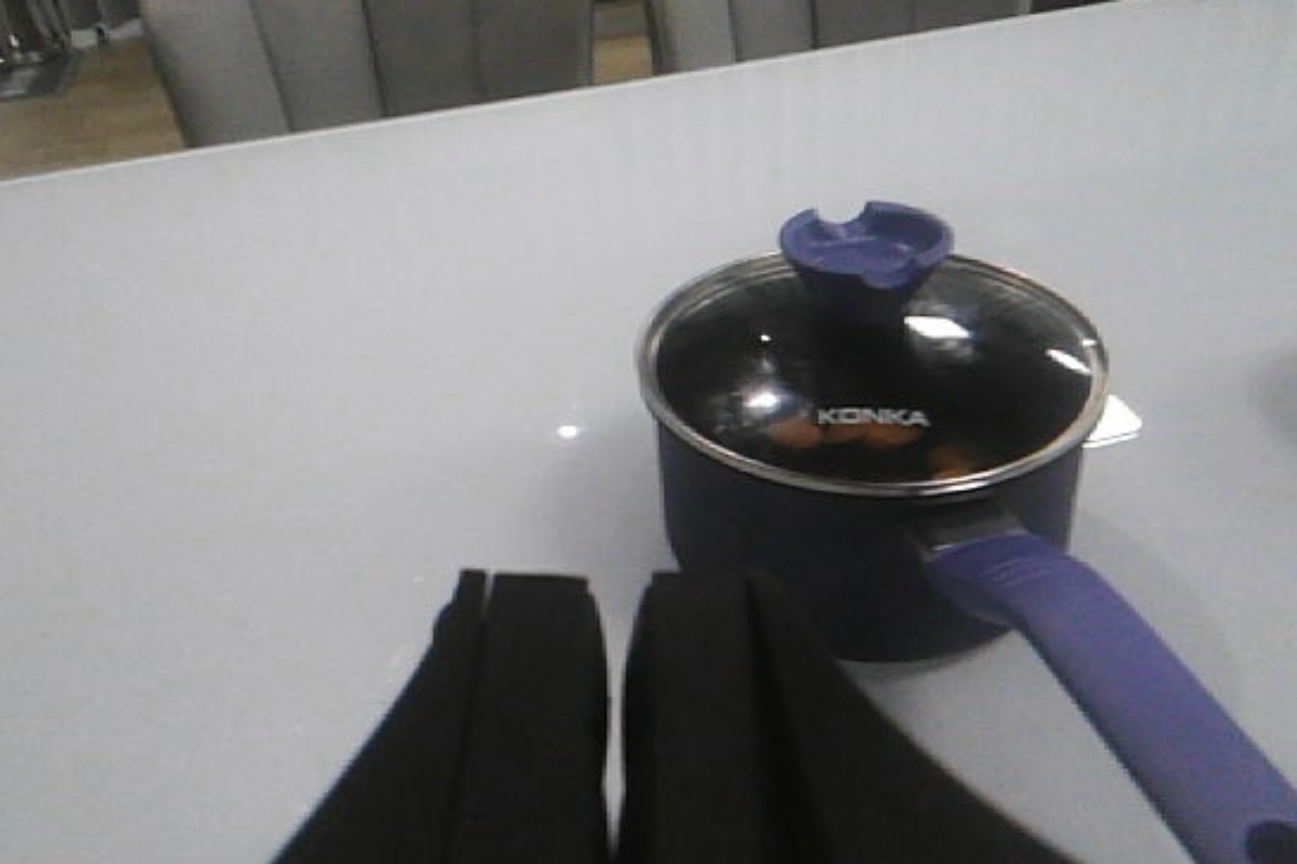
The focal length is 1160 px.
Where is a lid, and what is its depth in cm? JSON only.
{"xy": [817, 370], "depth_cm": 41.3}
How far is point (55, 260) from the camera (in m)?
0.75
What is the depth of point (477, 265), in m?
0.71
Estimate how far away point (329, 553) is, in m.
0.50
